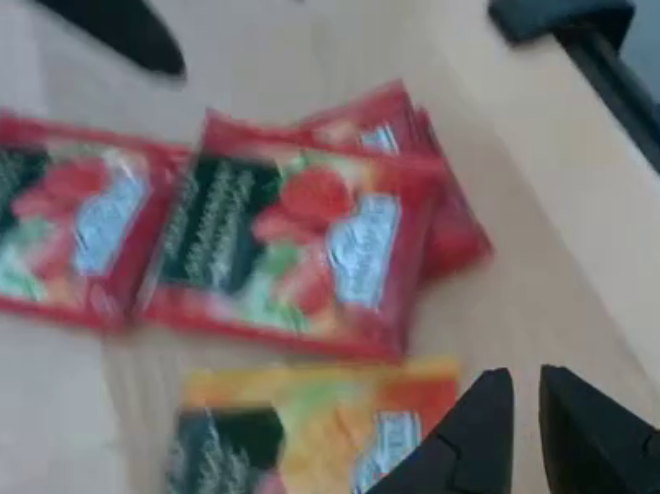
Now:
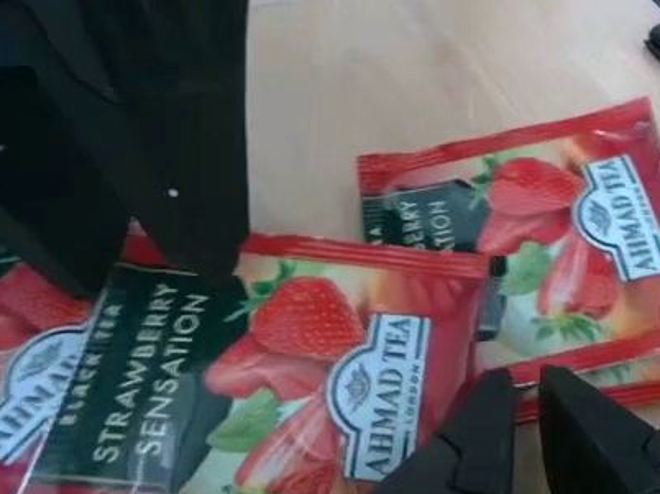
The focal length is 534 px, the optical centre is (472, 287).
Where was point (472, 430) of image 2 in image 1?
on the gripper
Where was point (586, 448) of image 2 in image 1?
on the gripper
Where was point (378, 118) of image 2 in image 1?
[263, 80]
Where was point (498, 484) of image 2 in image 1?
on the gripper
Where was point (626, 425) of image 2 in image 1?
on the gripper
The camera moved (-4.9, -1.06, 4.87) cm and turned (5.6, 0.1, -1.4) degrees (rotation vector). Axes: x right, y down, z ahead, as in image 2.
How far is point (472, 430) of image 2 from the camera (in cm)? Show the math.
Same point in image 1: it moves with the camera, so can't triangulate
Depth by eye ~ 7.5 cm
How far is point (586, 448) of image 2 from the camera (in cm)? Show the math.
Same point in image 1: it moves with the camera, so can't triangulate
Depth by eye ~ 7.3 cm
